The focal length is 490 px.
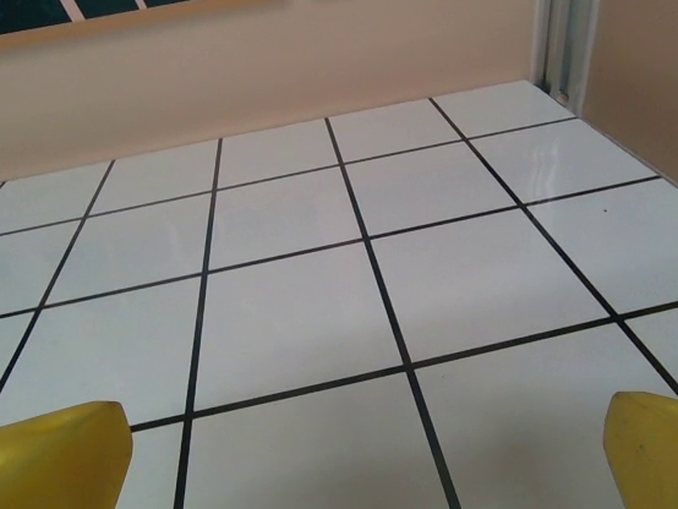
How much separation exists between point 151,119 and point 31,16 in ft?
0.40

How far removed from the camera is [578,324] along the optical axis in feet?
0.73

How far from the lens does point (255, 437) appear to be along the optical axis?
0.666ft

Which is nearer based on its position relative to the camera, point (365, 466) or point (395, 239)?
point (365, 466)

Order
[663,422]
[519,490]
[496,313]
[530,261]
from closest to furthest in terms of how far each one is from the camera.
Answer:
[663,422], [519,490], [496,313], [530,261]

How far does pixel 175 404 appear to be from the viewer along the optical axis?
0.22 m

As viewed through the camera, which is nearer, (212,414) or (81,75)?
(212,414)

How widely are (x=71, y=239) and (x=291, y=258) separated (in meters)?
0.17

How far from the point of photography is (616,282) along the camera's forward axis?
0.24 meters

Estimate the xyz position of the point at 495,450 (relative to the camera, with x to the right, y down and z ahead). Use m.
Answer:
(0.059, 0.074, 0.182)

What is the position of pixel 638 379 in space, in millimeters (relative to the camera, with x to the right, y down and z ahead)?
(123, 52, 195)

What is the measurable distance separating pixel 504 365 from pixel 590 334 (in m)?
0.04

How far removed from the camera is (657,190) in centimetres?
29.3

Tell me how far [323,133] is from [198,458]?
29.8cm

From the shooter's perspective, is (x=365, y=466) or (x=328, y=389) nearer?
(x=365, y=466)

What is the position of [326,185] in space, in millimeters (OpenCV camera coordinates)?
(-9, -51, 356)

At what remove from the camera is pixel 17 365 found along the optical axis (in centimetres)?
25.7

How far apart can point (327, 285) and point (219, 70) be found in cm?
28.1

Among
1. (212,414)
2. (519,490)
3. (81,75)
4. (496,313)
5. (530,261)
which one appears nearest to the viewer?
(519,490)

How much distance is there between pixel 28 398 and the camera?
23.8 cm

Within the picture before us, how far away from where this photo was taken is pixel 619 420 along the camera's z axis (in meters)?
0.09

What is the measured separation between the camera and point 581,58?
0.45 metres

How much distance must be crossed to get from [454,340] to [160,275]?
0.18 metres
